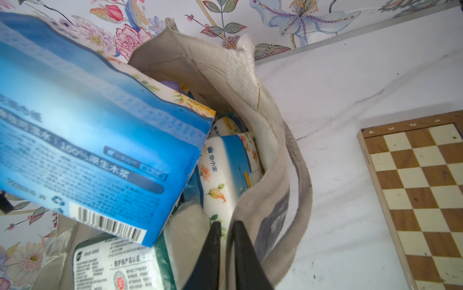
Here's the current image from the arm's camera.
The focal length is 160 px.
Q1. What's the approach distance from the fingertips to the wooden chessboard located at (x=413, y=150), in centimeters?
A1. That'd be 14.8 centimeters.

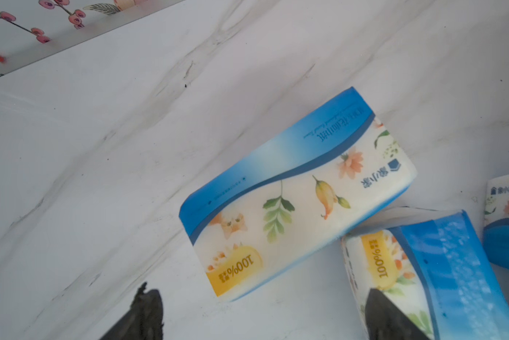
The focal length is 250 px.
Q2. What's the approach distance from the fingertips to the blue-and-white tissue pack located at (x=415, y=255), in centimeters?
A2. That'd be 3.3 centimeters.

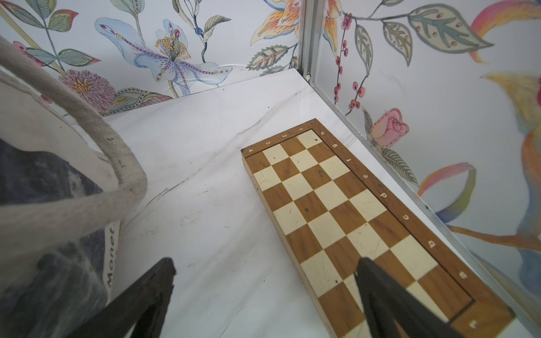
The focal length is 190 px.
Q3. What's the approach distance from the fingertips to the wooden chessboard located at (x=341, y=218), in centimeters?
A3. That'd be 8.2 centimeters.

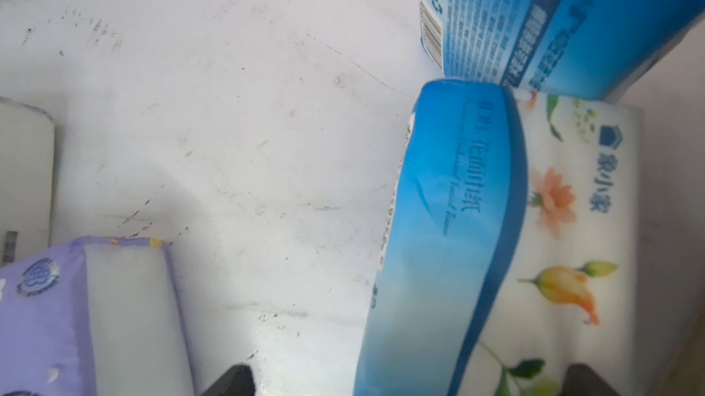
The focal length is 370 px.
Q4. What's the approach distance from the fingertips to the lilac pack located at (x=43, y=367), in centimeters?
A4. That'd be 2.7 centimeters.

